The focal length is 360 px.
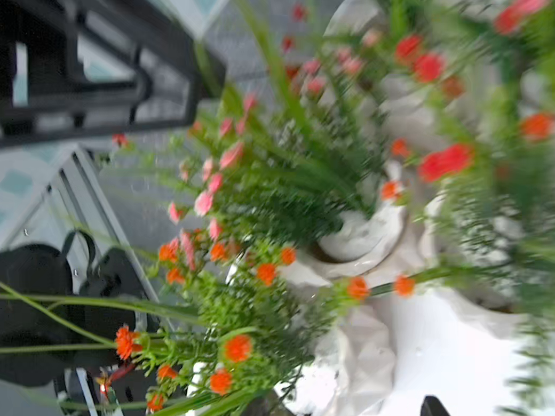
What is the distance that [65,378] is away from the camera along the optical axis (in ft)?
1.393

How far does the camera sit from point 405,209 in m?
0.201

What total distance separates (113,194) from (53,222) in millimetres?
120

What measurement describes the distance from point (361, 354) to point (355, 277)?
4.4cm

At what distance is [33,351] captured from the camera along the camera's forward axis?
305 millimetres

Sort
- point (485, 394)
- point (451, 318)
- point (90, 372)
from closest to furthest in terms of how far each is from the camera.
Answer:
point (485, 394), point (451, 318), point (90, 372)

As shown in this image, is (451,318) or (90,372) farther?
(90,372)

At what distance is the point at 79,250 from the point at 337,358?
1.330 ft

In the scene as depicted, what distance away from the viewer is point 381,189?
20.3 cm

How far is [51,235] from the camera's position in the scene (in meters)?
0.561

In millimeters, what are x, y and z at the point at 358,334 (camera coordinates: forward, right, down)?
(217, 52, 74)

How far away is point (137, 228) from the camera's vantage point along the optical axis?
46.3 cm

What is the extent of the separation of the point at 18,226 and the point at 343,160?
0.600 m

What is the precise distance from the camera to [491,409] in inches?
7.77

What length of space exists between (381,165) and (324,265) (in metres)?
0.066

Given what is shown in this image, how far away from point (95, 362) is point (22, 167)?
14.28 inches

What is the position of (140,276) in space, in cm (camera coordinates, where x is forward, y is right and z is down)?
(42.0, -14.1, 7.0)

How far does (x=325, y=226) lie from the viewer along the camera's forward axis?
0.210 m

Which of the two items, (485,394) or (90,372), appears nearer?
(485,394)

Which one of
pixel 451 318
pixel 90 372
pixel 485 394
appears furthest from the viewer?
pixel 90 372

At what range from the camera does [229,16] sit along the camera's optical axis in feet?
1.709

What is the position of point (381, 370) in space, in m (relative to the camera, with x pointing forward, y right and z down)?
(0.227, 0.070, 0.102)
